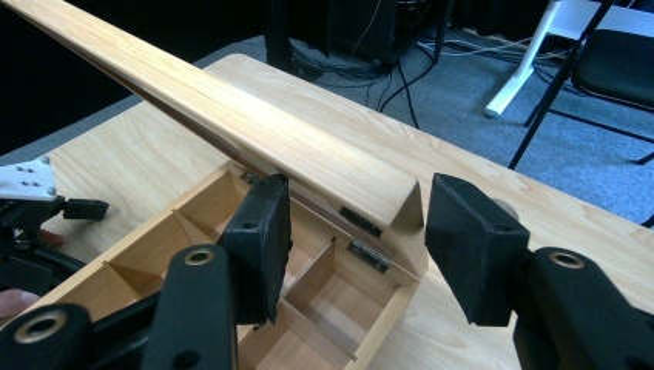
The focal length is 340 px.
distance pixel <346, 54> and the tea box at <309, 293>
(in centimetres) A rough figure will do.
162

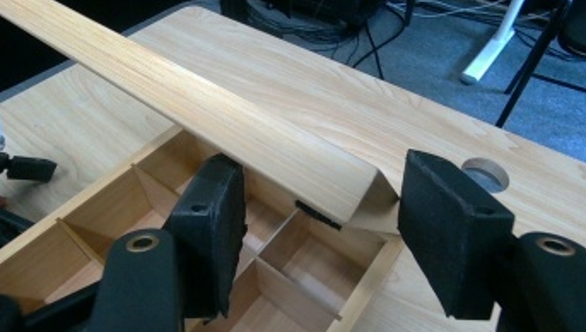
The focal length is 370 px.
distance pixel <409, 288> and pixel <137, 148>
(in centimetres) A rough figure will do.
33

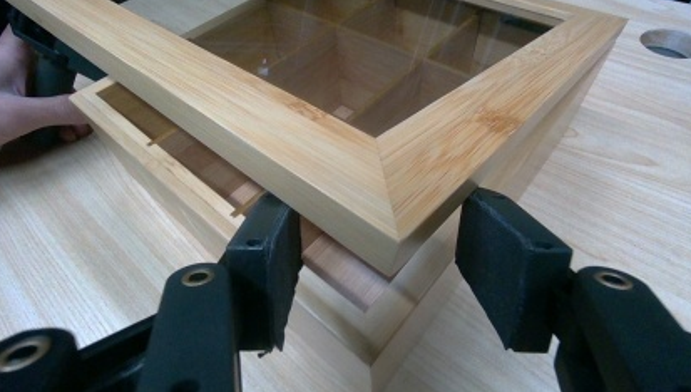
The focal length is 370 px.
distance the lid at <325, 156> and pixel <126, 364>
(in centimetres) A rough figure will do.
6

